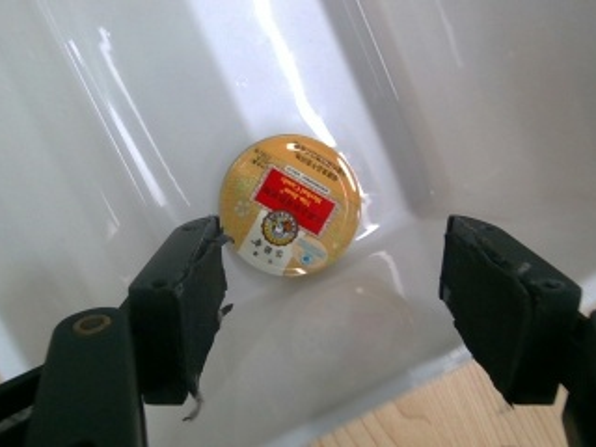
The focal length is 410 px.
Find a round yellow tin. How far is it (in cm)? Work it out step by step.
Pixel: (289, 196)
Endpoints: (220, 204), (360, 204)
Apparent size = 360 - 220 = 140 px
Real size ≈ 7.2 cm
Depth = focal length × real size / apparent size = 410 × 7.2 / 140 = 21.1 cm
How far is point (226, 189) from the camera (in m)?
0.21
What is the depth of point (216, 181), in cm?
21.7
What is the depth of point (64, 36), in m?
0.20
